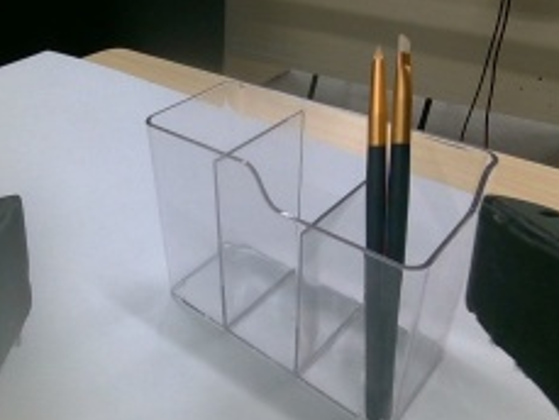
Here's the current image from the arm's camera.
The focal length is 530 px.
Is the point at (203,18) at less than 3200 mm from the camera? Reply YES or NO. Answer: YES
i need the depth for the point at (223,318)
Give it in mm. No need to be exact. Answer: 255
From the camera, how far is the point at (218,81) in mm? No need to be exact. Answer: 583
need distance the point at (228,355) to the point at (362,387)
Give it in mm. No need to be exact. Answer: 65
